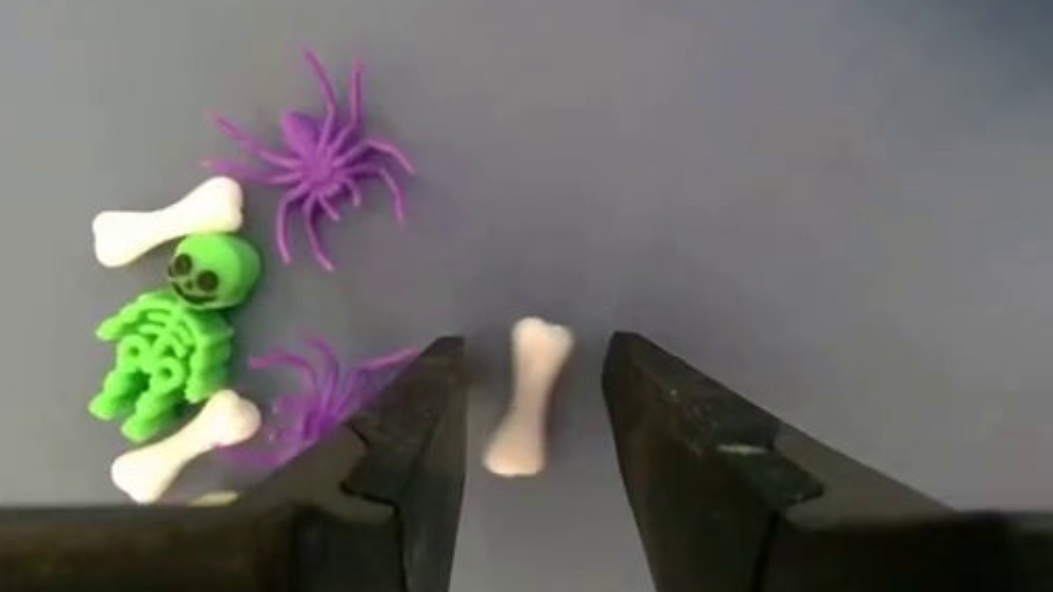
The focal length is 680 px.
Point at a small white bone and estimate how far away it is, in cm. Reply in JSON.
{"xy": [132, 234], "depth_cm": 11.1}
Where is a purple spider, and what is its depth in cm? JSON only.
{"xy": [330, 157], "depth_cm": 10.8}
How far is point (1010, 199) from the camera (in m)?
0.10
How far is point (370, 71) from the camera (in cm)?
11.0
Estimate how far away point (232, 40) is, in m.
0.11
